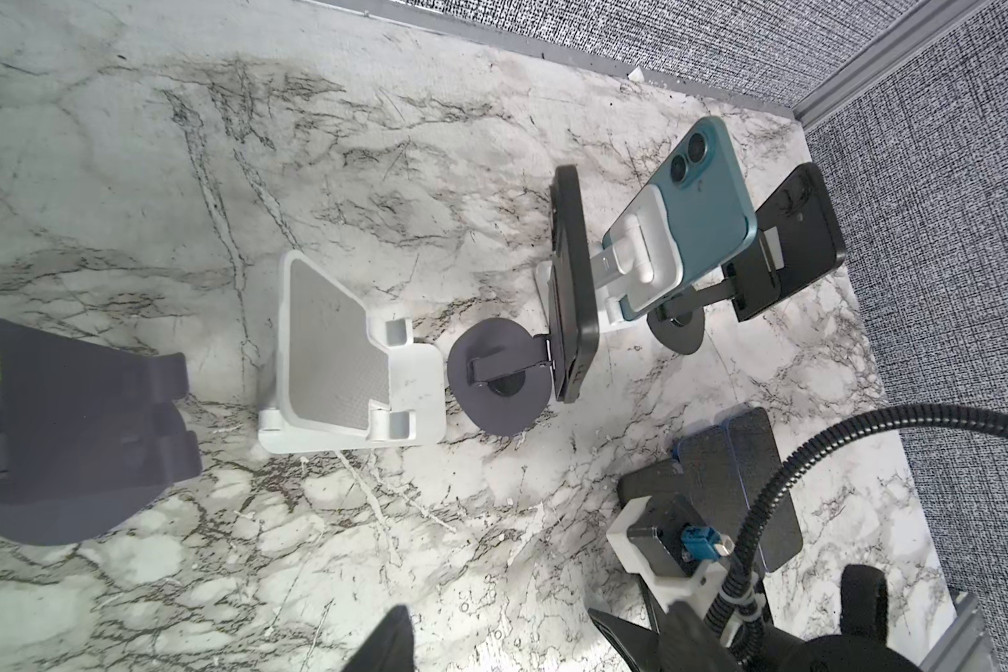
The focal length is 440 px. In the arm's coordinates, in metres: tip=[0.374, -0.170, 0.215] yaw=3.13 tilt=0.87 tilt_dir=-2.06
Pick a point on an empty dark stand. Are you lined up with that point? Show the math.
Empty dark stand: at (69, 418)
Going straight down, the gripper lands at: (369, 555)
Gap right in the picture: about -0.125 m
Gap up in the picture: about 0.056 m
Picture right, in the arm's axes = (cos(yaw), sin(yaw)) = (cos(3.13), sin(3.13)) = (-1.000, 0.012)
Picture up, in the arm's axes = (-sin(yaw), cos(yaw)) = (-0.012, -1.000)
Move = gap right * picture right + gap up * picture up = -0.125 * (-1.000, 0.012) + 0.056 * (-0.012, -1.000) = (0.124, -0.058) m
Target = tip + move = (0.374, -0.170) + (0.124, -0.058) = (0.498, -0.228) m
Distance to move = sqrt(0.124^2 + (-0.058)^2) = 0.137 m
Lined up (within 0.02 m)? 0.137 >= 0.02, so no
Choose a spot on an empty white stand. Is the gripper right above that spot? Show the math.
Empty white stand: at (346, 364)
Going straight down, the gripper lands at: (369, 555)
Gap right in the picture: about -0.033 m
Gap up in the picture: about 0.085 m
Picture right, in the arm's axes = (cos(yaw), sin(yaw)) = (cos(3.13), sin(3.13)) = (-1.000, 0.012)
Picture up, in the arm's axes = (-sin(yaw), cos(yaw)) = (-0.012, -1.000)
Move = gap right * picture right + gap up * picture up = -0.033 * (-1.000, 0.012) + 0.085 * (-0.012, -1.000) = (0.032, -0.085) m
Target = tip + move = (0.374, -0.170) + (0.032, -0.085) = (0.406, -0.255) m
Distance to move = sqrt(0.032^2 + (-0.085)^2) = 0.091 m
Lined up (within 0.02 m)? 0.091 >= 0.02, so no
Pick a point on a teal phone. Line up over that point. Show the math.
Teal phone: at (698, 208)
Going straight down, the gripper lands at: (369, 555)
Gap right in the picture: about 0.139 m
Gap up in the picture: about 0.182 m
Picture right, in the arm's axes = (cos(yaw), sin(yaw)) = (cos(3.13), sin(3.13)) = (-1.000, 0.012)
Picture up, in the arm's axes = (-sin(yaw), cos(yaw)) = (-0.012, -1.000)
Move = gap right * picture right + gap up * picture up = 0.139 * (-1.000, 0.012) + 0.182 * (-0.012, -1.000) = (-0.141, -0.180) m
Target = tip + move = (0.374, -0.170) + (-0.141, -0.180) = (0.233, -0.350) m
Distance to move = sqrt((-0.141)^2 + (-0.180)^2) = 0.229 m
Lined up before moving (within 0.02 m)? 0.229 >= 0.02, so no
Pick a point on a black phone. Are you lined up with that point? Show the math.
Black phone: at (800, 236)
Going straight down, the gripper lands at: (369, 555)
Gap right in the picture: about 0.250 m
Gap up in the picture: about 0.201 m
Picture right, in the arm's axes = (cos(yaw), sin(yaw)) = (cos(3.13), sin(3.13)) = (-1.000, 0.012)
Picture up, in the arm's axes = (-sin(yaw), cos(yaw)) = (-0.012, -1.000)
Move = gap right * picture right + gap up * picture up = 0.250 * (-1.000, 0.012) + 0.201 * (-0.012, -1.000) = (-0.252, -0.198) m
Target = tip + move = (0.374, -0.170) + (-0.252, -0.198) = (0.122, -0.368) m
Distance to move = sqrt((-0.252)^2 + (-0.198)^2) = 0.320 m
Lined up (within 0.02 m)? 0.320 >= 0.02, so no
